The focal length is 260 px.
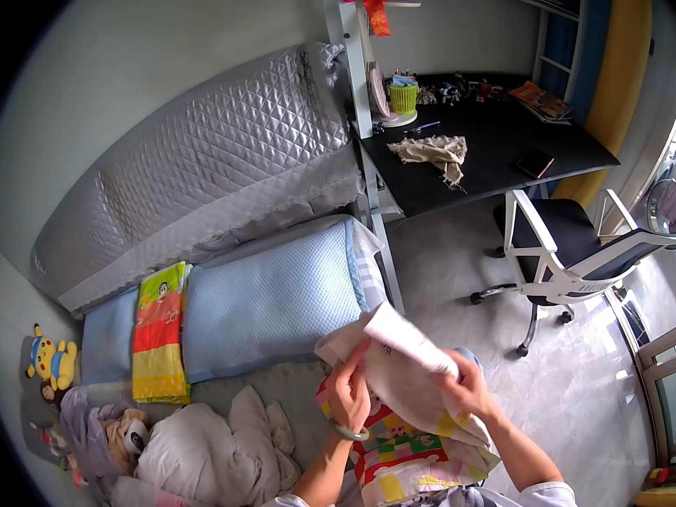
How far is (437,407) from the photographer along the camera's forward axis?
388 millimetres

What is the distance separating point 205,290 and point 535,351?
1.372m

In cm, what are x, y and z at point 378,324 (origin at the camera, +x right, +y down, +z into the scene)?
(5.4, 9.6, 33.6)

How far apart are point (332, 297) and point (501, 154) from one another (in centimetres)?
64.1

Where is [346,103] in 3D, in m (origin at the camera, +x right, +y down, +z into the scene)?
(0.016, -0.497, 0.758)

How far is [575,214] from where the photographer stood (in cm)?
79.6

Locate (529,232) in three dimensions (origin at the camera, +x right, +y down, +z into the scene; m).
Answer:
(0.559, -0.072, 0.615)

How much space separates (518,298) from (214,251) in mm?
1379

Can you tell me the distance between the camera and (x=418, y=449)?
0.370m

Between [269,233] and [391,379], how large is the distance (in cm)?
72.7

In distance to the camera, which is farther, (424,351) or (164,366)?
(164,366)

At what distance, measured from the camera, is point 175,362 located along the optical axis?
712 mm

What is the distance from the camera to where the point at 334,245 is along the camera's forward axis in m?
0.835

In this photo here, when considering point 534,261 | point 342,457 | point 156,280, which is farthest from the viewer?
point 156,280

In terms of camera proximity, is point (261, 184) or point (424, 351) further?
point (261, 184)

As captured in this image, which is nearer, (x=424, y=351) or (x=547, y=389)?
(x=424, y=351)

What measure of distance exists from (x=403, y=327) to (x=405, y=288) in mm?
954

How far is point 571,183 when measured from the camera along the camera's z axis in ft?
2.797

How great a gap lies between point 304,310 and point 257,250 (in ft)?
1.252

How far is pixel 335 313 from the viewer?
71.3cm

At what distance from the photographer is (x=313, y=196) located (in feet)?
2.820

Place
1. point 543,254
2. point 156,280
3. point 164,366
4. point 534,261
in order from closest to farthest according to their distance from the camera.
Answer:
point 543,254, point 534,261, point 164,366, point 156,280

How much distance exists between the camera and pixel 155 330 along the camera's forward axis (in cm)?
81.0
